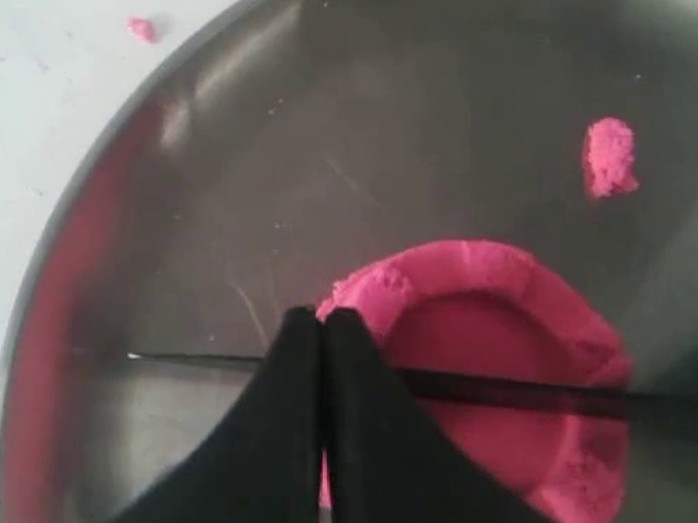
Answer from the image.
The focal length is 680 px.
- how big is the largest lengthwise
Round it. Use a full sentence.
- In real life, the largest is about 2 centimetres long.
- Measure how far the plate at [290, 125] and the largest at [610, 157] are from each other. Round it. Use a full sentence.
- The direct distance between the plate and the largest works out to 9 centimetres.
